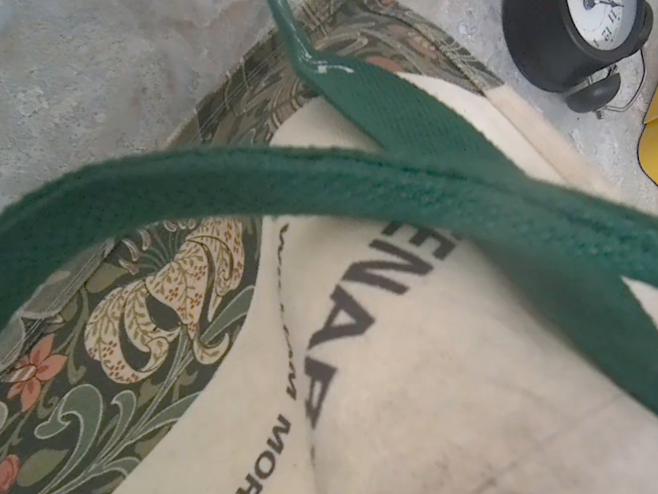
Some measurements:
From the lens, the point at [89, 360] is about 0.189 m away.
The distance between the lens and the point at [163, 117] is 0.305 m.
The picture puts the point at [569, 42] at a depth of 0.370 m.
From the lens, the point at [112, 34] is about 0.299 m away.
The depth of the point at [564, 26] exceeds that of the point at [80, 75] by 0.076 m.
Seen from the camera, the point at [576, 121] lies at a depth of 0.423 m.
